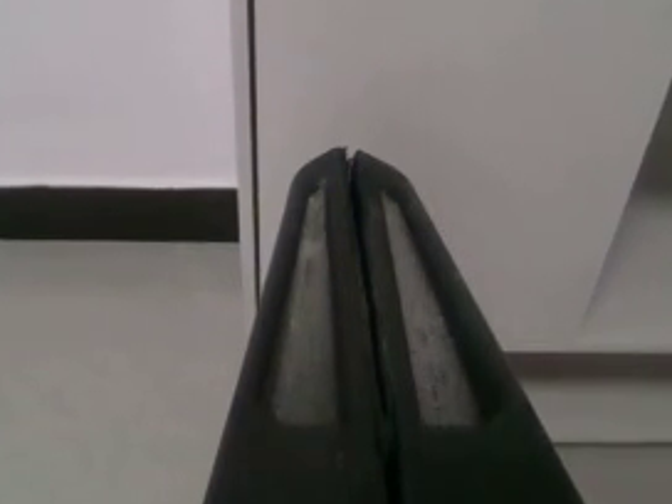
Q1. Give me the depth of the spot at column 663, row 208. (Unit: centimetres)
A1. Depth: 69.4 cm.

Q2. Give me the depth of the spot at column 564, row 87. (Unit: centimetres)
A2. The camera is 44.0 cm from the spot at column 564, row 87.

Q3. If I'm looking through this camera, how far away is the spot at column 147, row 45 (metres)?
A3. Roughly 0.667 m.

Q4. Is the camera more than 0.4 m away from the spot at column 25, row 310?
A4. Yes.

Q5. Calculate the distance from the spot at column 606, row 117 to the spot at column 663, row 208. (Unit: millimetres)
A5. It's about 271 mm.

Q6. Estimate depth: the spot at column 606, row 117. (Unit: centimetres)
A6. Roughly 45.7 cm.

